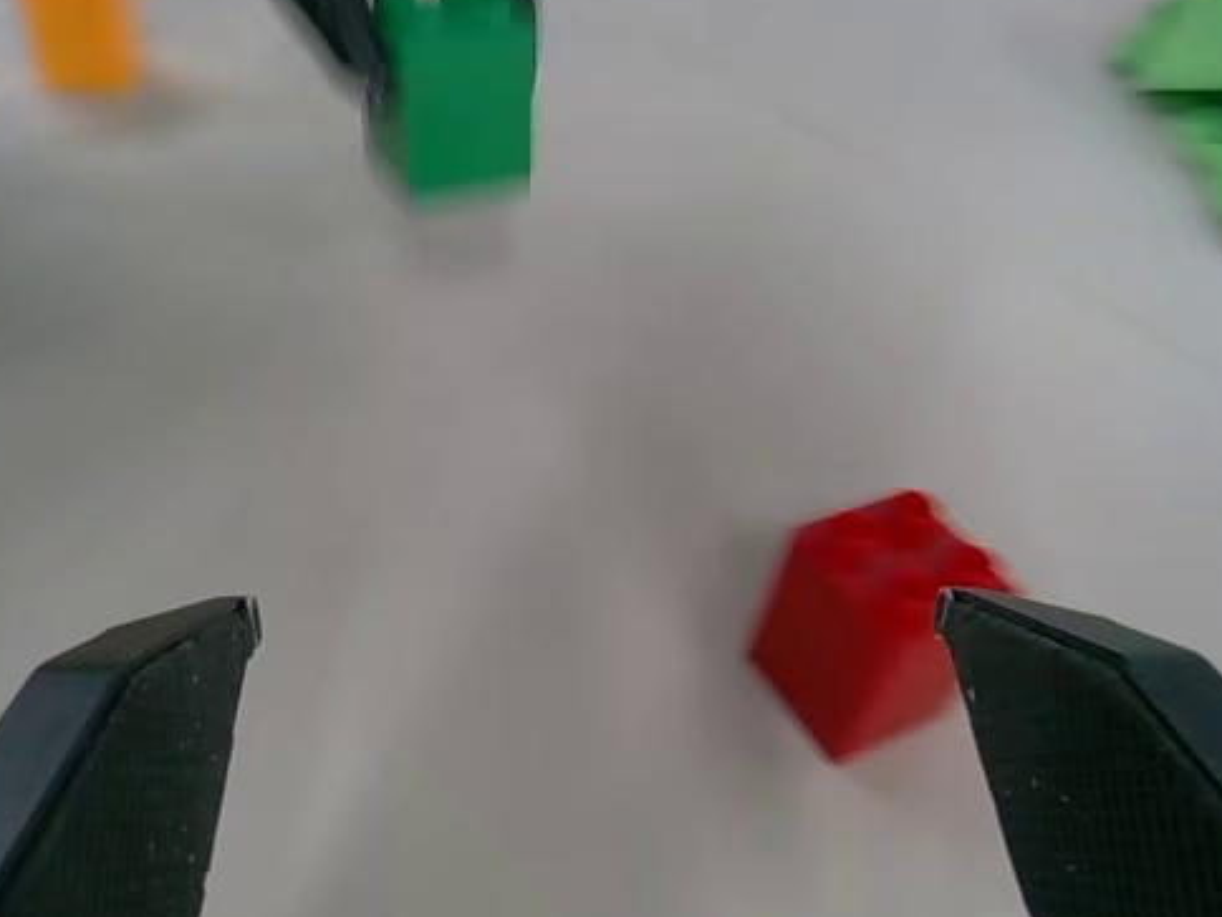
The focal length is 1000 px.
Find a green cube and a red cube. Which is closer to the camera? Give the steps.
Green cube: pixel (450, 130), depth ≈ 24.1 cm
Red cube: pixel (849, 647), depth ≈ 18.1 cm
Compare the depths: 18.1 < 24.1
Closer: red cube
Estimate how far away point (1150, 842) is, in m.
0.068
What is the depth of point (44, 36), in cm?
34.5
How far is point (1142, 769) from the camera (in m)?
0.069
